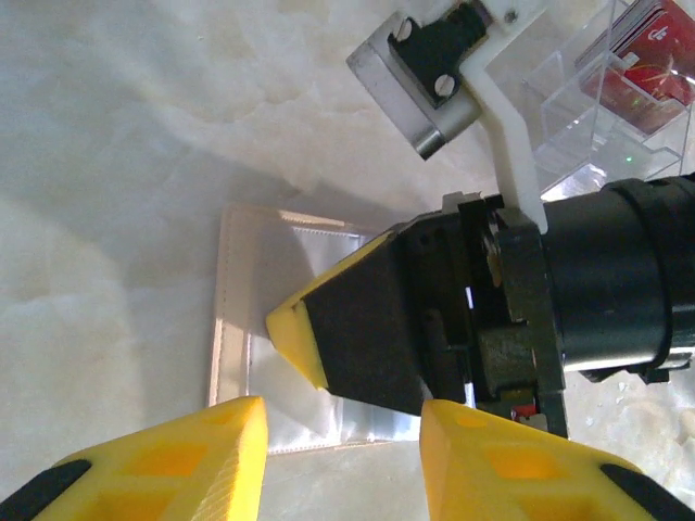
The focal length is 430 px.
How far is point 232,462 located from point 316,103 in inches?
7.18

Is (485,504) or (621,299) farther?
(621,299)

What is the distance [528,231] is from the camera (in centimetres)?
9.8

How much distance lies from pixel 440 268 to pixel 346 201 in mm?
90

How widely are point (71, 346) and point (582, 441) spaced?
30.1 centimetres

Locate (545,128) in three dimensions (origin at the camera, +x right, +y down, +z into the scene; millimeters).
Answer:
(139, -92, 288)

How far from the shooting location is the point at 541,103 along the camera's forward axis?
11.70 inches

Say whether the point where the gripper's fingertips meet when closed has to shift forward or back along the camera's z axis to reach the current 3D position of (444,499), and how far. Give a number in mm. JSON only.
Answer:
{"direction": "back", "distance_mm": 18}

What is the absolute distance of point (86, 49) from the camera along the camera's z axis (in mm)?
164

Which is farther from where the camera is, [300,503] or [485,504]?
[300,503]

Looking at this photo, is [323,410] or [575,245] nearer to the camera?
[575,245]

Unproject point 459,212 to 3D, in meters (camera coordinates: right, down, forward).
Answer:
(0.039, -0.017, 0.139)

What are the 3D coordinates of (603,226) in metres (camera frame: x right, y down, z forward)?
(0.076, -0.011, 0.122)

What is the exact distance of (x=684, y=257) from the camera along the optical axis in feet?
0.370

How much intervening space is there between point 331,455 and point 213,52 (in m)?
0.189

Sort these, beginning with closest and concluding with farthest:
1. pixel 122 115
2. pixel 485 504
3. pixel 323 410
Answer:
pixel 485 504, pixel 122 115, pixel 323 410

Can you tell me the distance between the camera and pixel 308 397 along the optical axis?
191 millimetres

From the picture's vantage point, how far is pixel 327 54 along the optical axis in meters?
0.220

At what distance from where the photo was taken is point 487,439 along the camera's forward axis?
7.2 centimetres

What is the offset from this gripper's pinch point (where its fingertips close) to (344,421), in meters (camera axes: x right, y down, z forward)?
(0.001, 0.038, 0.101)

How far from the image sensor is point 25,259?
0.147 meters

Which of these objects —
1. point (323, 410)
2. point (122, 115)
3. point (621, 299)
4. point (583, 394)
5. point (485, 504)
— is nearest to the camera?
point (485, 504)

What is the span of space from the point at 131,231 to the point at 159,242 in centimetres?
1.1

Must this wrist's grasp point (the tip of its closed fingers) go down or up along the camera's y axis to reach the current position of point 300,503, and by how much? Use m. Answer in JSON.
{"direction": "down", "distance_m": 0.069}

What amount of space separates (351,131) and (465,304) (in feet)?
0.406

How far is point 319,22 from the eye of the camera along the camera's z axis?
0.721ft

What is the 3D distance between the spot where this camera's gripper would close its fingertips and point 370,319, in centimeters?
4.7
